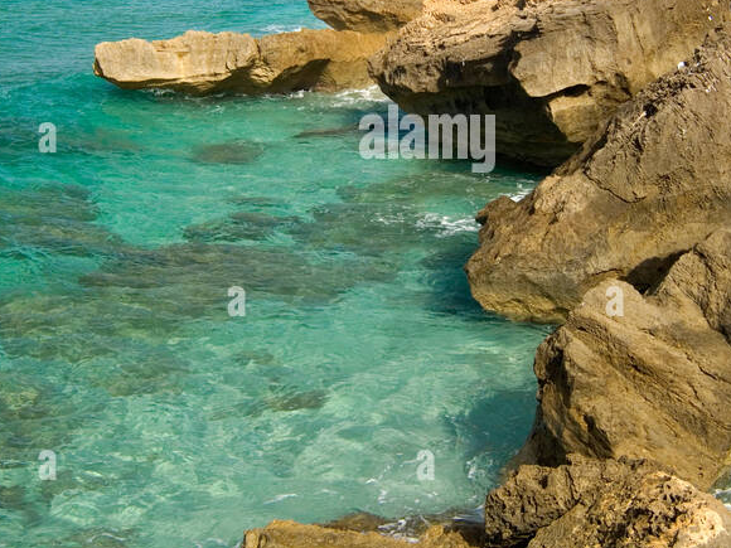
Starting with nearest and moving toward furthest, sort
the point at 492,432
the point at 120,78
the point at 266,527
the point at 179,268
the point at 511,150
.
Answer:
the point at 266,527 < the point at 492,432 < the point at 179,268 < the point at 511,150 < the point at 120,78

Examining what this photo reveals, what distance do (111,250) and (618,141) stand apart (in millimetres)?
6999

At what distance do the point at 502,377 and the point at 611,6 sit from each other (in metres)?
6.18

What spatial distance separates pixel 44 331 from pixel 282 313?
2.58 meters

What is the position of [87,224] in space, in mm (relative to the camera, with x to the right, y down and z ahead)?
(-3946, -716, 15686)

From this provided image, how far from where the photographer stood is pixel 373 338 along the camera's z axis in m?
11.6

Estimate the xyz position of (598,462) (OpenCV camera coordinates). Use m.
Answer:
(1.54, 1.25, 7.20)

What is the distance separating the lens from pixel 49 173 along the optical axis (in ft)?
60.4

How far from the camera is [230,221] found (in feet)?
51.7

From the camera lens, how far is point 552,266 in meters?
11.1

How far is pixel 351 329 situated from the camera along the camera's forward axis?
11.9m

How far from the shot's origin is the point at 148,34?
108ft

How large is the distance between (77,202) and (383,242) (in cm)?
517

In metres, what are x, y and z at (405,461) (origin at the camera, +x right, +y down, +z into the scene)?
(0.34, 1.57, 9.25)

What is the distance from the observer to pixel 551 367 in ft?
26.6

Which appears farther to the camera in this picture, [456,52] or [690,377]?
[456,52]

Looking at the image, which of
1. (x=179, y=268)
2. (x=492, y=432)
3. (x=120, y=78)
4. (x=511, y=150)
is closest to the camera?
(x=492, y=432)

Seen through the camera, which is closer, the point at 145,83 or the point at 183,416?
the point at 183,416

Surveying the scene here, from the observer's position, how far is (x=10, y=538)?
854 centimetres

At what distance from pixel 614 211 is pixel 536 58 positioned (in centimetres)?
401

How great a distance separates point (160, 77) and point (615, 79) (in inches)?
452

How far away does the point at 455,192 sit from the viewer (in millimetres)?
16711

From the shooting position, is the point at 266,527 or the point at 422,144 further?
the point at 422,144
